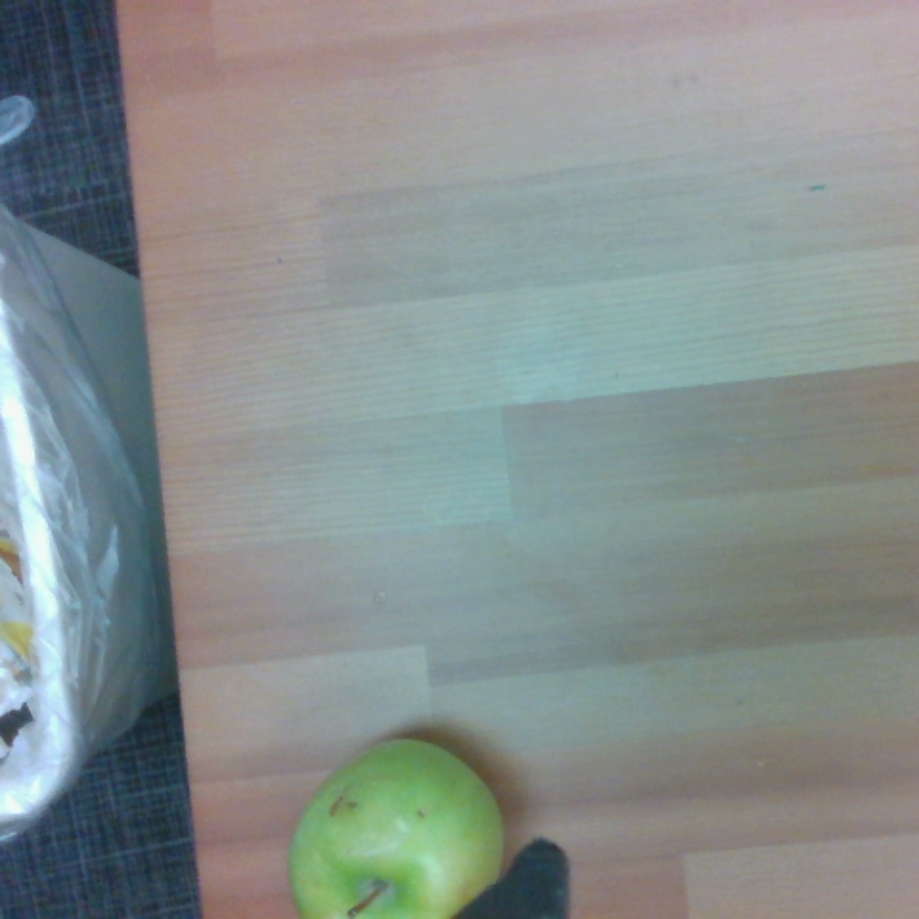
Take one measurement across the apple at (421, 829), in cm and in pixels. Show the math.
True span ≈ 6.9 cm
Edge pixels: (297, 829), (502, 829)
Apparent span = 502 − 297 = 205 px
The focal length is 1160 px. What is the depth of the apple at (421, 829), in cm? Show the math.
Depth = focal length × true span / apparent span = 1160 × 6.9 / 205 = 39.0 cm
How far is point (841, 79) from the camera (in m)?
0.437
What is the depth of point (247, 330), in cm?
44.4
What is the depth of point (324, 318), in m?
0.443
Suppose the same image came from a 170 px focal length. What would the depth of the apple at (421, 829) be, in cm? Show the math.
Depth = focal length × true span / apparent span = 170 × 6.9 / 205 = 5.7 cm
